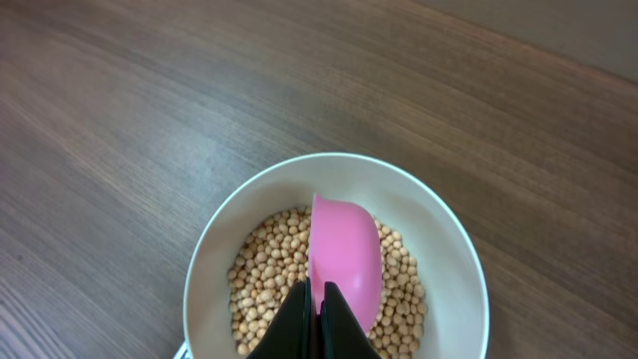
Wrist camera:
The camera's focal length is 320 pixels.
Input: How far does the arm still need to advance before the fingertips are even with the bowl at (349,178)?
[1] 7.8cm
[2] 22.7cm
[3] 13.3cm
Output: 3
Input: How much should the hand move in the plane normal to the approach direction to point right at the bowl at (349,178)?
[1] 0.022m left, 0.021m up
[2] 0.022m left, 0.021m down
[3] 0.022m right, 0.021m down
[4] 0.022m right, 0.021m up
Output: 3
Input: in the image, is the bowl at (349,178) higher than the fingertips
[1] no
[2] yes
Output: 2
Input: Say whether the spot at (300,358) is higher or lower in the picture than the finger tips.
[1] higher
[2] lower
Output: 2
